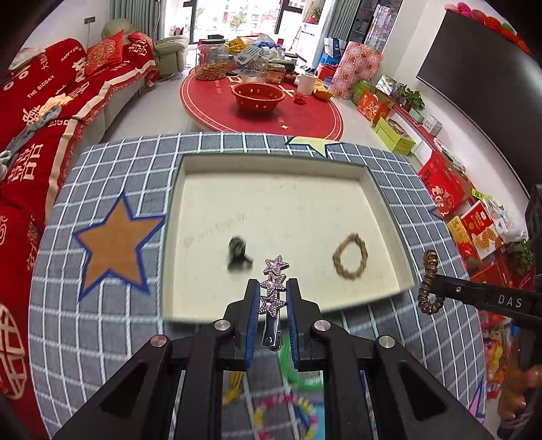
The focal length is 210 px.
Prompt: Along the viewing direction, how far away is the black clip at x=238, y=254?
[A] 369 mm
[B] 212 mm
[C] 122 mm
Response: [B]

Prompt: Which lies at the greater depth: the star hair clip at x=273, y=282 or the tray at x=257, y=214?
[A] the star hair clip
[B] the tray
Response: [B]

Prompt: Is the surface at x=230, y=82 more remote from the camera than the surface at x=419, y=335?
[A] Yes
[B] No
Response: [A]

Prompt: What distance is the surface at x=145, y=224 from the camera at?
[A] 467 mm
[B] 976 mm
[C] 223 mm
Response: [C]

